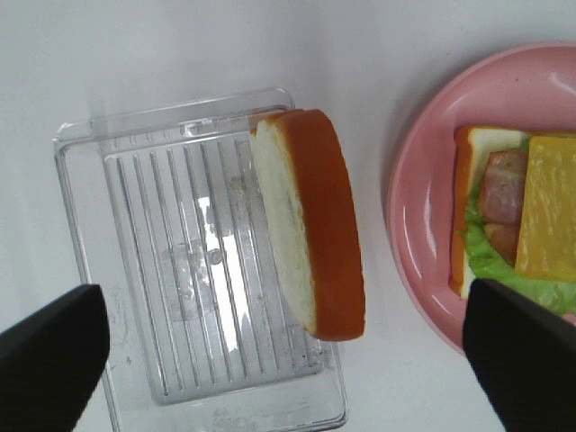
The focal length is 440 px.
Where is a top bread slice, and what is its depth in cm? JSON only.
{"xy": [306, 225], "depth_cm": 15.7}
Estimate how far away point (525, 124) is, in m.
0.294
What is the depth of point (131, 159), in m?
0.290
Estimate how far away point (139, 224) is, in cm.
29.2
